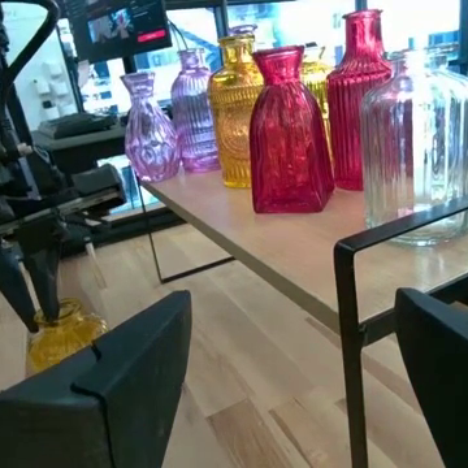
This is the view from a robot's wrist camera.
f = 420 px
Looking from the red vase at pixel (291,176) in the image, is the yellow vase at pixel (237,82) up or down?
[A] up
[B] down
A
right or left: gripper position relative to the yellow vase at pixel (237,82) in the photo?
[A] left
[B] right
B
